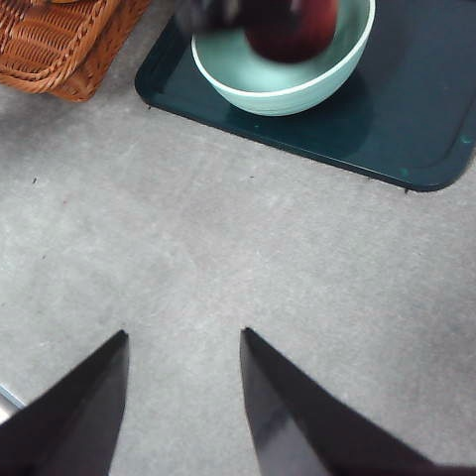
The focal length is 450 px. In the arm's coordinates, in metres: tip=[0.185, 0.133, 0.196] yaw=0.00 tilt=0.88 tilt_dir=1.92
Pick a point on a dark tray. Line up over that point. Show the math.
Dark tray: at (405, 124)
Going straight down, the gripper lands at: (290, 402)
Gap right in the image ≈ 0.094 m
Gap up in the image ≈ 0.173 m
Image right, in the arm's axes = (cos(yaw), sin(yaw)) = (cos(0.00), sin(0.00)) = (1.000, 0.000)
Image up, in the arm's axes = (-sin(yaw), cos(yaw)) = (0.000, 1.000)
Move = gap right * image right + gap up * image up = 0.094 * (1.000, 0.000) + 0.173 * (0.000, 1.000) = (0.094, 0.173) m
Target = tip + move = (0.185, 0.133) + (0.094, 0.173) = (0.279, 0.306) m
Distance to move = sqrt(0.094^2 + 0.173^2) = 0.197 m
Already lined up (within 0.02 m)? 0.197 >= 0.02, so no
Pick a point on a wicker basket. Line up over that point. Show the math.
Wicker basket: at (30, 45)
Going straight down, the gripper lands at: (290, 402)
Gap right in the image ≈ -0.223 m
Gap up in the image ≈ 0.343 m
Image right, in the arm's axes = (cos(yaw), sin(yaw)) = (cos(0.00), sin(0.00)) = (1.000, 0.000)
Image up, in the arm's axes = (-sin(yaw), cos(yaw)) = (0.000, 1.000)
Move = gap right * image right + gap up * image up = -0.223 * (1.000, 0.000) + 0.343 * (0.000, 1.000) = (-0.223, 0.343) m
Target = tip + move = (0.185, 0.133) + (-0.223, 0.343) = (-0.038, 0.476) m
Distance to move = sqrt((-0.223)^2 + 0.343^2) = 0.409 m
Already lined up (within 0.02 m)? 0.409 >= 0.02, so no
